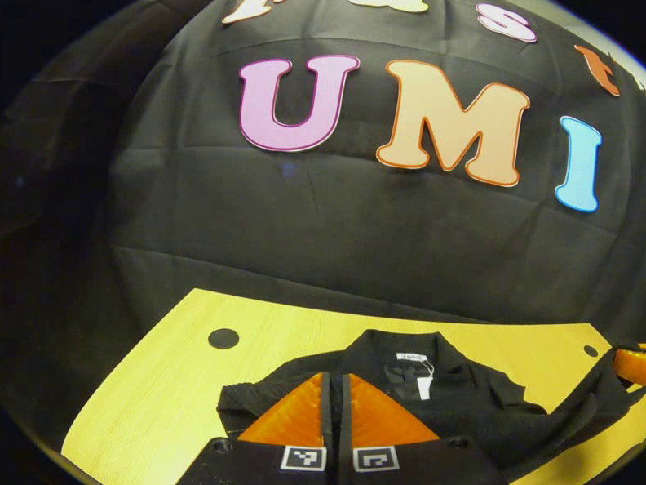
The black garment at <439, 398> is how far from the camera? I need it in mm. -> It's 266 mm away.
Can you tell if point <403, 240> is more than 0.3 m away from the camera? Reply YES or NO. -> YES
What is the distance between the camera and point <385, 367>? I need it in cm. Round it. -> I'd say 33 cm.
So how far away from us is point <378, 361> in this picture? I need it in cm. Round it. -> About 34 cm from the camera.
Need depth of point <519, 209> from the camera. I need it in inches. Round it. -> I'd say 19 in.
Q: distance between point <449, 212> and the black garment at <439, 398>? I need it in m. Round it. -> approx 0.43 m
